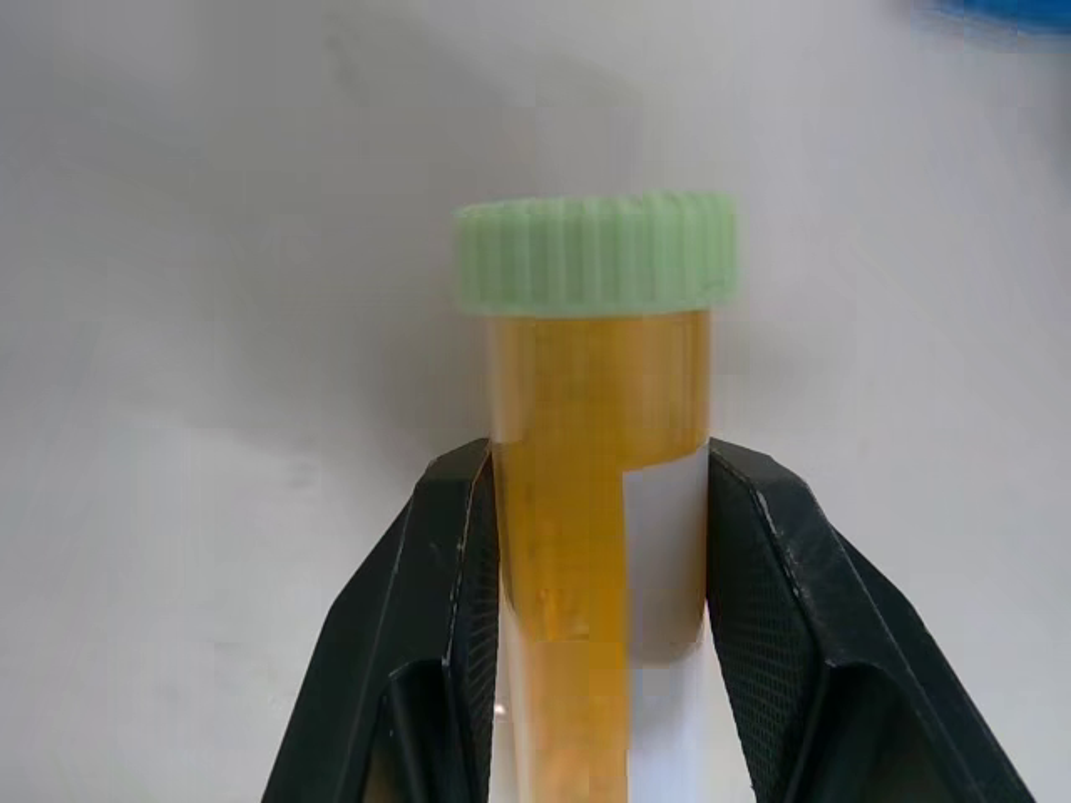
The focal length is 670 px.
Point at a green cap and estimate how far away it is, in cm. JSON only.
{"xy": [656, 251], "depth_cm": 7.4}
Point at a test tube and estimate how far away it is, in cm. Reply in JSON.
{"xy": [596, 291], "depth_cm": 7.5}
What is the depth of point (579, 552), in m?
0.084
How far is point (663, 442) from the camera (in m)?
0.082
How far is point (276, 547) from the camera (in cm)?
11.6
